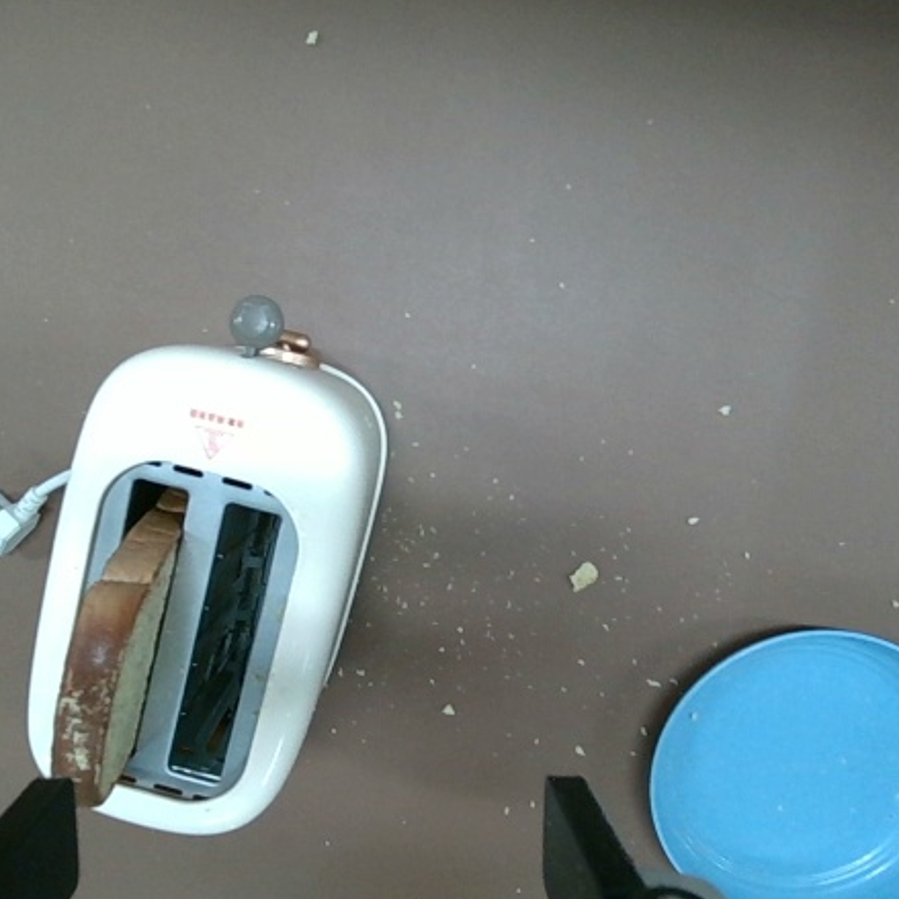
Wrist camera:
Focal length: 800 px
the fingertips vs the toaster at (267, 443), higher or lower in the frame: Lower.
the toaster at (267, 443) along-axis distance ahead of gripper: 17.5 cm.
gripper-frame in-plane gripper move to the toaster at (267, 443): 3.0 cm to the left, then 6.8 cm up.
